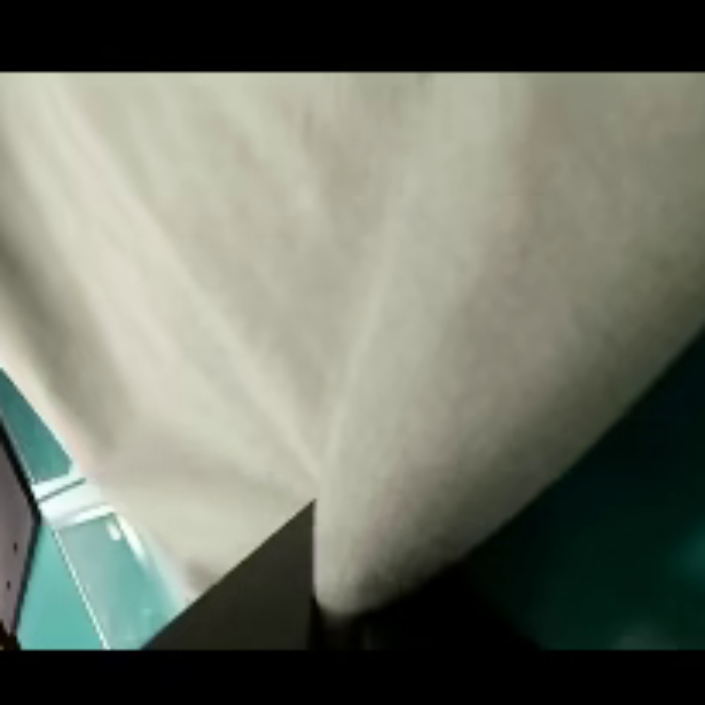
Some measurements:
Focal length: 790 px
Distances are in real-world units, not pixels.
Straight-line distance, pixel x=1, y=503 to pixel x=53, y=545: 3 inches.
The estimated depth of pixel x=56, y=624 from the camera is 18 inches.
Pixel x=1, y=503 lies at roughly 19 inches from the camera.
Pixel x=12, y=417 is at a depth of 17 inches.
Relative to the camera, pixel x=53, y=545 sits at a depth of 16 inches.
